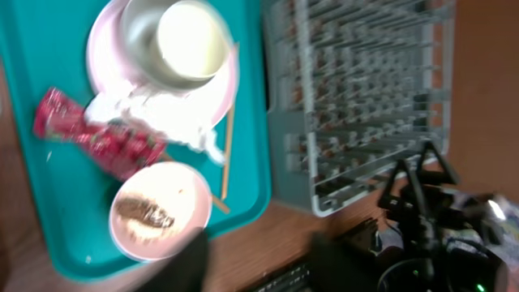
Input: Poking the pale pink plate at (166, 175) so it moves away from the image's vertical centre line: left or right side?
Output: right
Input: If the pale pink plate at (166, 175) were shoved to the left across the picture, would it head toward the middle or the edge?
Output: the edge
